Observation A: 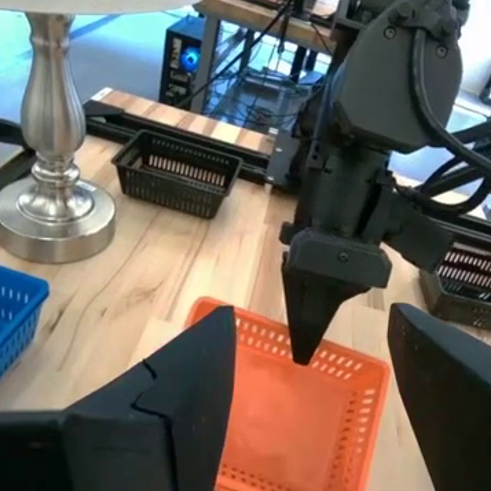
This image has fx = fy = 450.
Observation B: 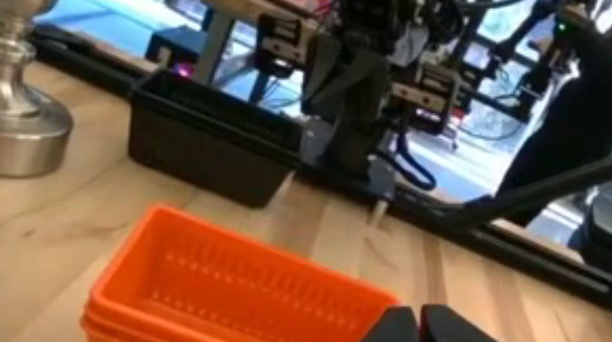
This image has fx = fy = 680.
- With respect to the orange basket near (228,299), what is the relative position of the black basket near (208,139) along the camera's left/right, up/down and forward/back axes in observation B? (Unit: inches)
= left by 2.2 / up by 4.5 / forward by 8.6
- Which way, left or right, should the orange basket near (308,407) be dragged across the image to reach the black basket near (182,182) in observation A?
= left
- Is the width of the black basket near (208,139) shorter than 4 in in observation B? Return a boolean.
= false
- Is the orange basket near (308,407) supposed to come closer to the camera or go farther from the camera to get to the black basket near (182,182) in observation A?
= farther
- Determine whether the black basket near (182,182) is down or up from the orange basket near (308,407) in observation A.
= up
